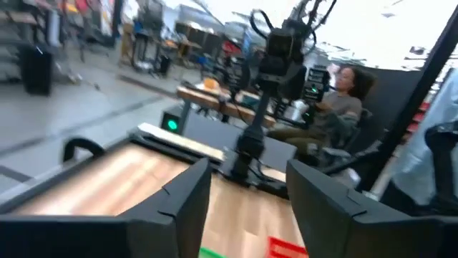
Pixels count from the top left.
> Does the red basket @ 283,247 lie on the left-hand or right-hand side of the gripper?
Right!
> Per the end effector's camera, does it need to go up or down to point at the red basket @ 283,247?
Nudge it down.
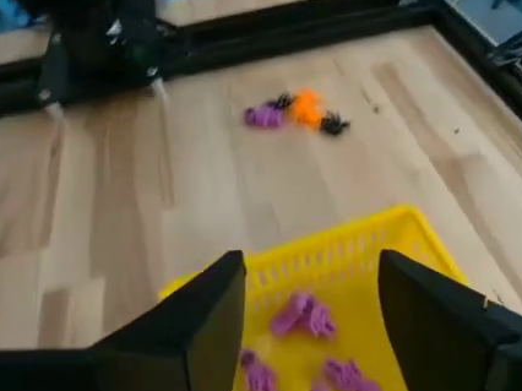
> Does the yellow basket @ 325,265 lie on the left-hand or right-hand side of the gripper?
Right!
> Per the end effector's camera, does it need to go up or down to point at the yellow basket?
Nudge it down.
